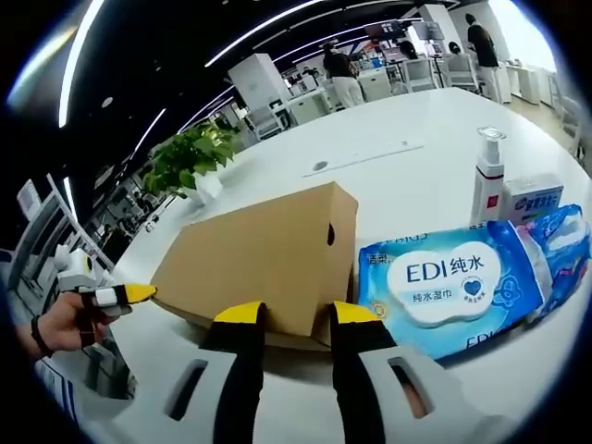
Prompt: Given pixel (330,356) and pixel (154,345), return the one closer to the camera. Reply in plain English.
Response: Pixel (330,356) is the nearer one.

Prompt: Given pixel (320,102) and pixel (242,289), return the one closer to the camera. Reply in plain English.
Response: Pixel (242,289) is the nearer one.

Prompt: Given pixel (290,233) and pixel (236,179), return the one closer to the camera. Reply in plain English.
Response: Pixel (290,233) is the nearer one.

